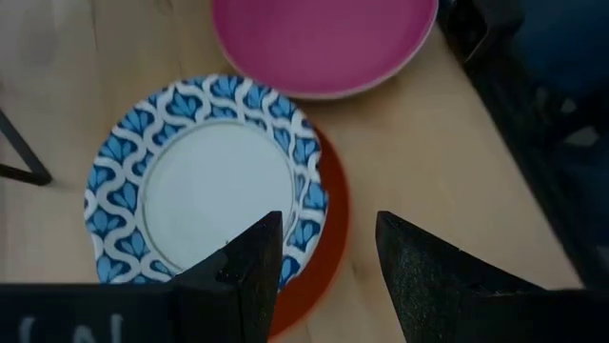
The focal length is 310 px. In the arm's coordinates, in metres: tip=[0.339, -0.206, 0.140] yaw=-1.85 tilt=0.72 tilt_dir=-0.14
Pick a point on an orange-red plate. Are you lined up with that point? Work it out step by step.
Orange-red plate: at (335, 218)
Going straight down, the gripper lands at: (342, 259)
Error right in the picture ≈ -0.004 m
Error up in the picture ≈ 0.031 m
Picture right, in the arm's axes = (cos(yaw), sin(yaw)) = (cos(-1.85), sin(-1.85)) = (-0.276, -0.961)
Picture up, in the arm's axes = (-sin(yaw), cos(yaw)) = (0.961, -0.276)
Move = error right * picture right + error up * picture up = -0.004 * (-0.276, -0.961) + 0.031 * (0.961, -0.276) = (0.031, -0.005) m
Target = tip + move = (0.339, -0.206) + (0.031, -0.005) = (0.370, -0.211) m
Length of the move = sqrt(0.031^2 + (-0.005)^2) = 0.031 m
Lined up (within 0.02 m)? 0.031 >= 0.02, so no
